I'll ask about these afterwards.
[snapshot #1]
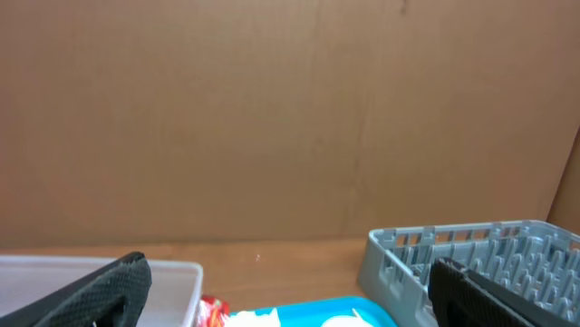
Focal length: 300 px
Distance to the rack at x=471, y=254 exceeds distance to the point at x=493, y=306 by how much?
0.578 m.

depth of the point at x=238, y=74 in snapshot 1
0.583 m.

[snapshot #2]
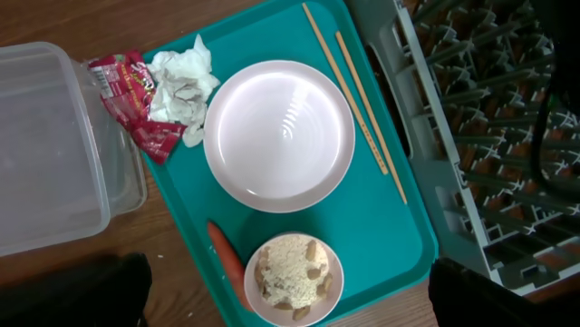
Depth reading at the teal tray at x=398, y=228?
0.401 m.

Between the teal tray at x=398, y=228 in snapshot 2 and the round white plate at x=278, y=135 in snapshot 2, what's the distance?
0.206 m.

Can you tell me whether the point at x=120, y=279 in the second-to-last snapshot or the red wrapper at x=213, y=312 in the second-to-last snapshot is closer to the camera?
The point at x=120, y=279 in the second-to-last snapshot.

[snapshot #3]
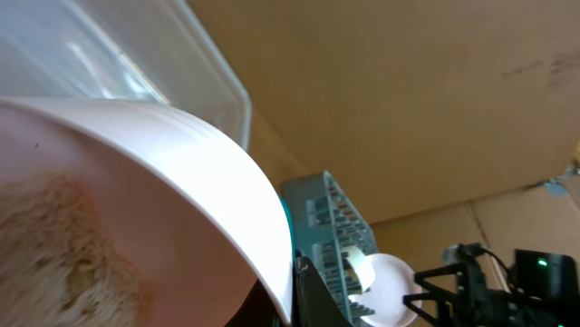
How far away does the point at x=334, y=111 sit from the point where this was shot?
0.726 m.

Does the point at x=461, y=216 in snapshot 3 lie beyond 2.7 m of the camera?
Nope.

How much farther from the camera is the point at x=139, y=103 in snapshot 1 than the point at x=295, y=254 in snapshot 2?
0.176 m.

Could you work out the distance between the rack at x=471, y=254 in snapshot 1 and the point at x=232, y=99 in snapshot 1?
0.615 m.

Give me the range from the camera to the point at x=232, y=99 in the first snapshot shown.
0.594 m.

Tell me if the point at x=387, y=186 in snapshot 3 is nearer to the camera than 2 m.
Yep.

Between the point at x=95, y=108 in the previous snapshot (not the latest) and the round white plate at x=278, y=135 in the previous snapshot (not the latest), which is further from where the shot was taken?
The round white plate at x=278, y=135 in the previous snapshot (not the latest).

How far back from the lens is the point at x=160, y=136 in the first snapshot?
0.585 m.

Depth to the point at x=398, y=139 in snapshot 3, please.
0.821 m.

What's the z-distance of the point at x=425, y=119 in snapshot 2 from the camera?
0.323 m.

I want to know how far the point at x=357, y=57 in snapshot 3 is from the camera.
0.606 m.

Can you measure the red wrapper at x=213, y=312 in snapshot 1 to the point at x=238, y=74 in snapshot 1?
0.423 m.

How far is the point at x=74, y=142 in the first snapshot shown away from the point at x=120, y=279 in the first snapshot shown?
0.603 m.

